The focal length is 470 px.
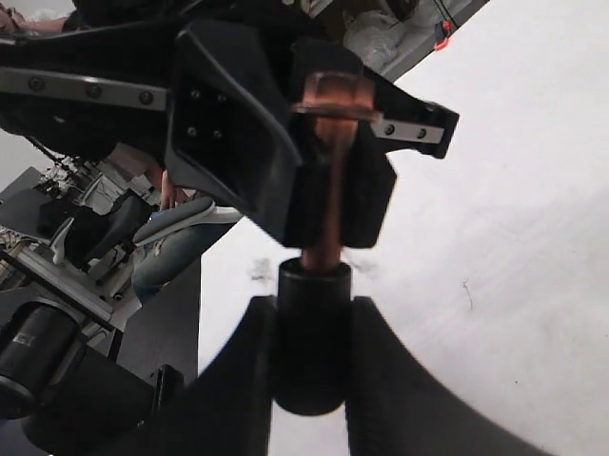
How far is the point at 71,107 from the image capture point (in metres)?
0.146

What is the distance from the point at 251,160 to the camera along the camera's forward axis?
122 millimetres

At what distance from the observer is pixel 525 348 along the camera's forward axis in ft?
0.876

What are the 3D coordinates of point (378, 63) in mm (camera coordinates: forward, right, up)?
(2262, 334, 703)

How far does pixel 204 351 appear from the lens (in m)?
0.495

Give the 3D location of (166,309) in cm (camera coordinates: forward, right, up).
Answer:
(64.2, -19.6, -14.0)

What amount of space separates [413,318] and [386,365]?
266mm

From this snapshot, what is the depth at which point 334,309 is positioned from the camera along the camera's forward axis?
0.339 ft

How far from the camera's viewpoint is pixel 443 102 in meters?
0.553

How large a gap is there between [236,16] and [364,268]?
0.986 ft

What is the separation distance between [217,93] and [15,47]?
0.058 meters

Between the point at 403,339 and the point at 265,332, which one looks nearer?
the point at 265,332

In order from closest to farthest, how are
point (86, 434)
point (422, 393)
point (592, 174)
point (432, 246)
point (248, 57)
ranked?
point (422, 393) → point (248, 57) → point (592, 174) → point (432, 246) → point (86, 434)

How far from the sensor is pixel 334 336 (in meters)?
0.103

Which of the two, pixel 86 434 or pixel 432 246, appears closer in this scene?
pixel 432 246

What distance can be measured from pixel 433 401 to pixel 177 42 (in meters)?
0.117

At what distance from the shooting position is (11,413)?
0.390 metres
